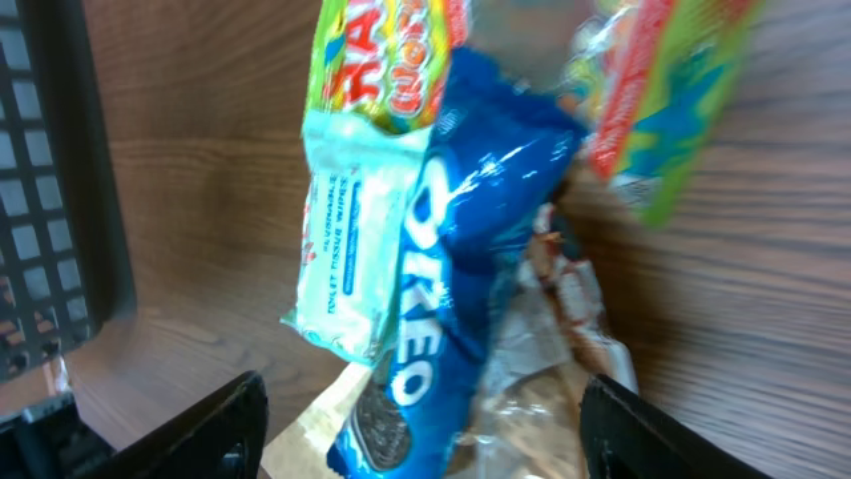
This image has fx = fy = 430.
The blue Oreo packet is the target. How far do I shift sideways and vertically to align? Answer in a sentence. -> Move the gripper 2.4 cm right and 4.3 cm up.
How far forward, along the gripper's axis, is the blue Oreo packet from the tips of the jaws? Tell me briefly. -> About 5.4 cm.
